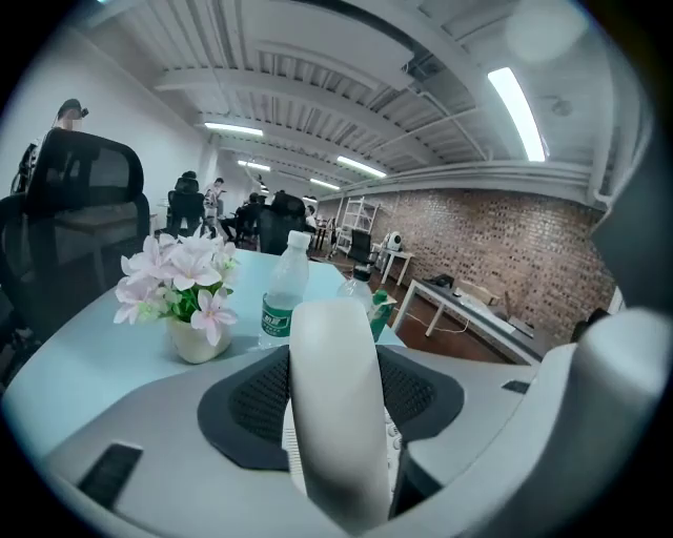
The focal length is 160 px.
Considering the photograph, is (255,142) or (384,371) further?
(255,142)

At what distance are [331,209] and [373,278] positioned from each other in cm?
311.6

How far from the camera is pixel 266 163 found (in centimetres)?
457.9

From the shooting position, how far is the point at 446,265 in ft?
9.04

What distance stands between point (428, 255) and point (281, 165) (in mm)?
5267

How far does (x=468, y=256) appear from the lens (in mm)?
2374

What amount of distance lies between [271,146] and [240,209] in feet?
9.24

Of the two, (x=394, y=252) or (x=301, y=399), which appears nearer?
(x=301, y=399)

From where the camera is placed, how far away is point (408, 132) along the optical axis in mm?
2240

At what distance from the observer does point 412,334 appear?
1843 millimetres

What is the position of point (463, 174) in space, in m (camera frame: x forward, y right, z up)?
(2.200, 2.325, 1.699)

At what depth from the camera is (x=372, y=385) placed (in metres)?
0.07

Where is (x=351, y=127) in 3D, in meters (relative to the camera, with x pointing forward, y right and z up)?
(2.651, 0.326, 2.900)

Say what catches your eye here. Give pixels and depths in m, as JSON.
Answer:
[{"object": "white handset", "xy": [338, 400], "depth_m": 0.069}]

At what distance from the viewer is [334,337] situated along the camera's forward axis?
0.294ft

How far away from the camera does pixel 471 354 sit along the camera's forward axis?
5.216 feet

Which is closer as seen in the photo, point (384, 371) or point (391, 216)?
point (384, 371)

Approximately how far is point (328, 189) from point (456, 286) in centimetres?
515.3
